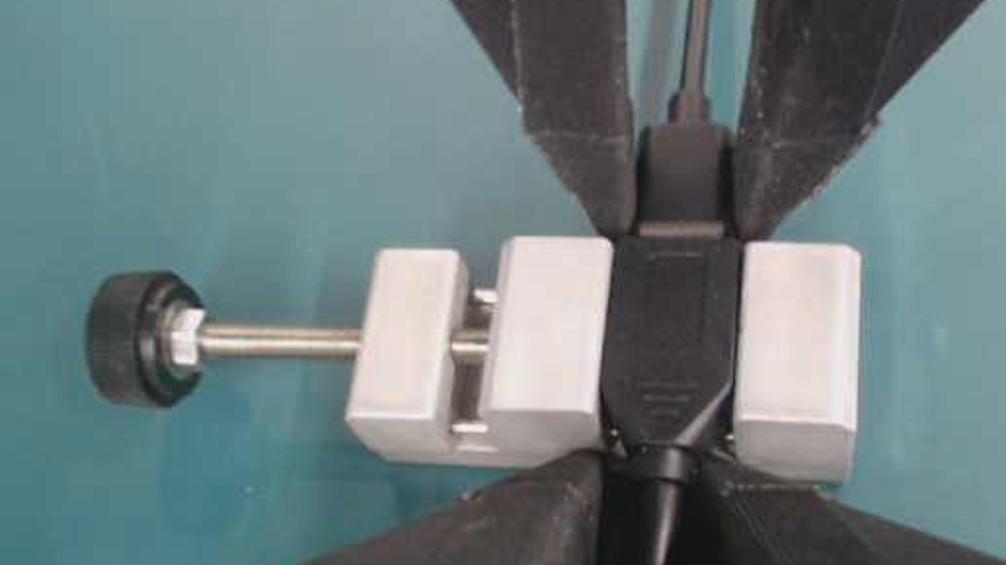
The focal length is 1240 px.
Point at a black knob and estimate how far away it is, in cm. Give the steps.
Location: (131, 371)
Edge pixels: (139, 404), (146, 271)
Apparent span = √((146 - 139)² + (404 - 271)²) = 133 px
Actual span ≈ 1.9 cm
Depth = focal length · actual span / apparent span = 1240 · 1.9 / 133 = 17.7 cm
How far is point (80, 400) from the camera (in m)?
0.194
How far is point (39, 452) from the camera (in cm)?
19.1
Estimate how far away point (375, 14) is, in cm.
21.9
